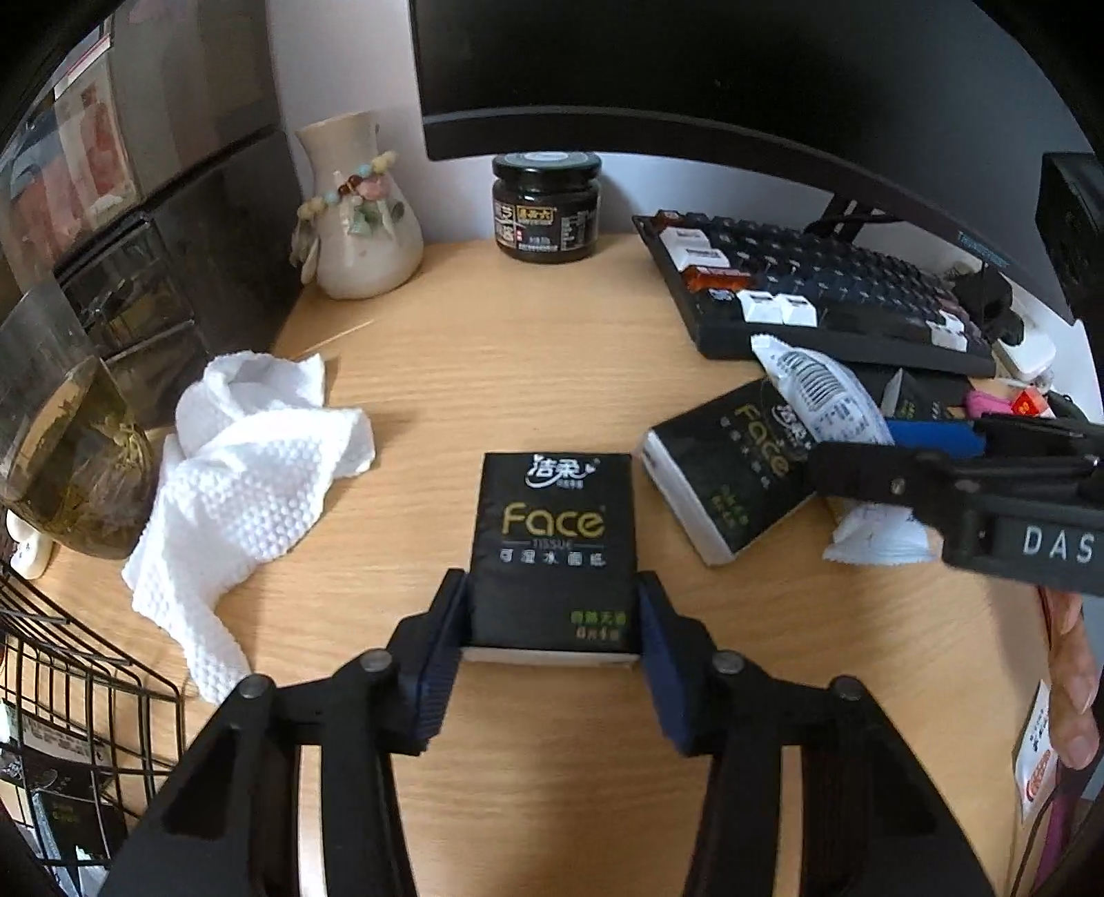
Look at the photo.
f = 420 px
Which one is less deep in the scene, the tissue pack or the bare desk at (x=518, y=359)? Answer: The tissue pack is nearer the lens.
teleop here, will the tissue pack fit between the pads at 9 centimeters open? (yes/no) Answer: Yes
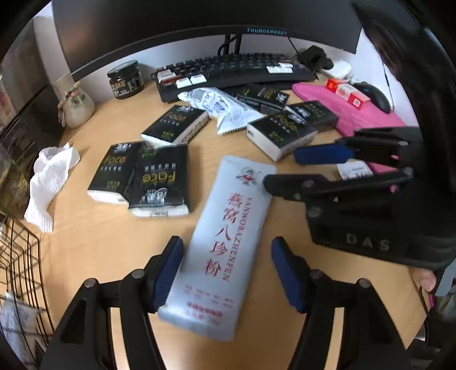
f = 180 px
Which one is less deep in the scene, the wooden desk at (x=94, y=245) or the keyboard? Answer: The wooden desk is nearer the lens.
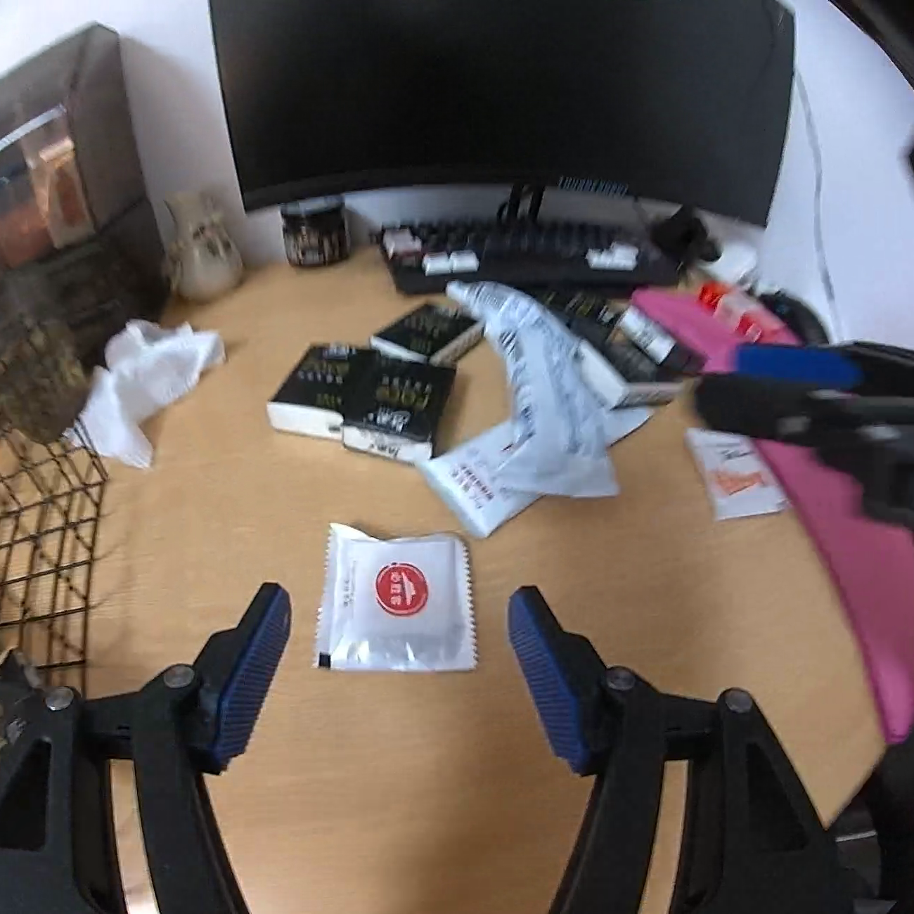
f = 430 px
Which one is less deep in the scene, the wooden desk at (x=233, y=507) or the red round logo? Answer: The red round logo is nearer the lens.
